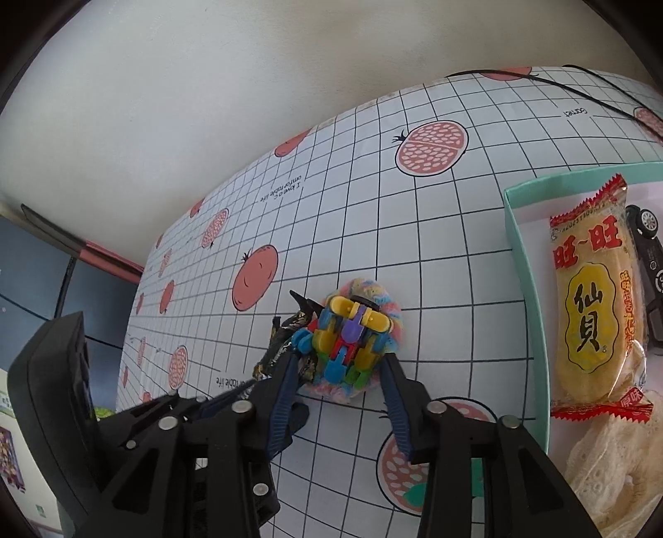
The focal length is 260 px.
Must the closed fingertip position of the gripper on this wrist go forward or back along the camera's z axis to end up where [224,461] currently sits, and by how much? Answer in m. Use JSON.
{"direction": "back", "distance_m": 0.081}

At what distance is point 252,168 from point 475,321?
37.0 cm

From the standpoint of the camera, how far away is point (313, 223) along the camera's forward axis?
0.214m

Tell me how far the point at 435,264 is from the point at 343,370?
7.9cm

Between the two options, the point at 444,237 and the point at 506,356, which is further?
the point at 444,237

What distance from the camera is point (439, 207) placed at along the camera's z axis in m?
0.148

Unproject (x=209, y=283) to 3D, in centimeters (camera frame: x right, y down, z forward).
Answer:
(-16.0, -1.1, 29.6)

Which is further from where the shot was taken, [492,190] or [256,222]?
[256,222]

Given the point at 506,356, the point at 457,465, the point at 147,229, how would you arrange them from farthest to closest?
1. the point at 147,229
2. the point at 506,356
3. the point at 457,465

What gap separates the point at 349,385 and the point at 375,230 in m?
0.105

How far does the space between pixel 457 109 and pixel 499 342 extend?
0.197 metres

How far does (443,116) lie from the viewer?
0.171m

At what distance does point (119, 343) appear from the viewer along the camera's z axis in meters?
1.097

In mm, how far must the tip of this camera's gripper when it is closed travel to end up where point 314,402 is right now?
44

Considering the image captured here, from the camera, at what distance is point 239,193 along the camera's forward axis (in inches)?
13.62

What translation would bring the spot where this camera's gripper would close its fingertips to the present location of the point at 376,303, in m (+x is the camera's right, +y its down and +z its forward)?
(0.020, -0.030, 0.006)

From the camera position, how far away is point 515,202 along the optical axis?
0.096 metres

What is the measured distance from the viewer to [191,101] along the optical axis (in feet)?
0.990

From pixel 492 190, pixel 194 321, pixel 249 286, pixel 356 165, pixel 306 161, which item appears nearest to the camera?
pixel 492 190

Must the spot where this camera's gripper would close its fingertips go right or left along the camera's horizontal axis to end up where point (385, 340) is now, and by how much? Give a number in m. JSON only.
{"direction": "right", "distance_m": 0.022}

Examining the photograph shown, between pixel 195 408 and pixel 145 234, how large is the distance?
105.3 centimetres

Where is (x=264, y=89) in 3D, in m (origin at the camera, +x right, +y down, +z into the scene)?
(-0.113, -0.319, 0.294)

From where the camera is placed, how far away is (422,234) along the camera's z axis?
15.0 centimetres

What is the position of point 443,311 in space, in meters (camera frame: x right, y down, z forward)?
(0.057, 0.011, 0.127)

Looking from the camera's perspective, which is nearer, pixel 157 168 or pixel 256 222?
pixel 256 222

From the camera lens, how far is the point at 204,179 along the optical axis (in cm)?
51.0

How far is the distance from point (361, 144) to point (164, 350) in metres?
0.402
